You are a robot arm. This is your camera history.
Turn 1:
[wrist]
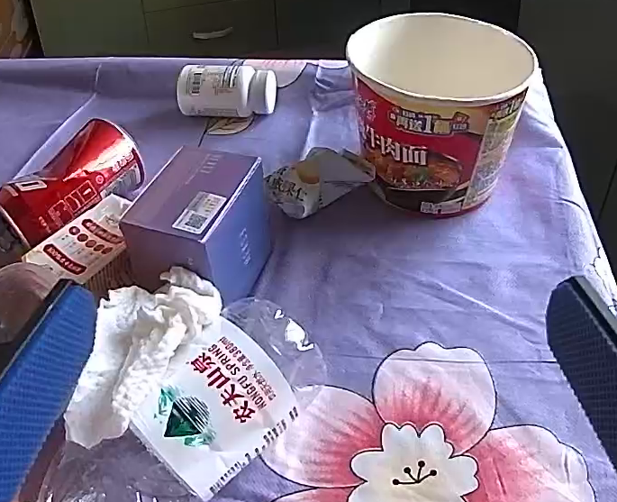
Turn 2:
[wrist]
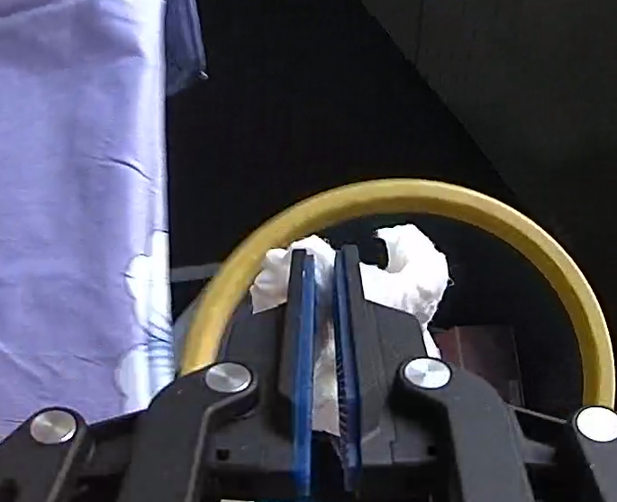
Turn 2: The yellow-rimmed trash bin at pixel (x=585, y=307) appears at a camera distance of 280 millimeters.
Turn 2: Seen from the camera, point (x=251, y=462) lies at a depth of 73 millimeters.
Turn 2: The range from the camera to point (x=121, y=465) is 73 millimeters.
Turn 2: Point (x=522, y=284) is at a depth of 316 millimeters.
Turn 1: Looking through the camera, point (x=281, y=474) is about 267 millimeters away.
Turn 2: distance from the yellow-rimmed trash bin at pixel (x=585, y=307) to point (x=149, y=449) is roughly 273 millimeters
